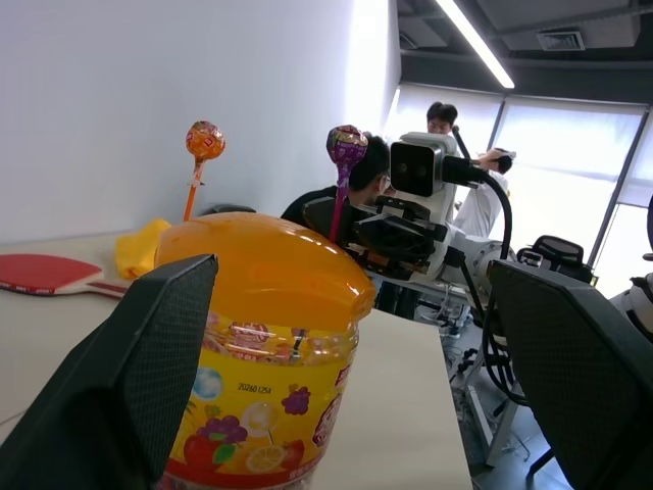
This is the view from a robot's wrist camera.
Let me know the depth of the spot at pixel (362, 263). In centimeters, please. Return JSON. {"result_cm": 27.8}
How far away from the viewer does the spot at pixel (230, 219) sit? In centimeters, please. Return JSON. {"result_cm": 19.6}
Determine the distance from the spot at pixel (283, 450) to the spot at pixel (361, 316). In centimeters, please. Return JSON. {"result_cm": 7.2}
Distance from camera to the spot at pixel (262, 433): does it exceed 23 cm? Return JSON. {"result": false}
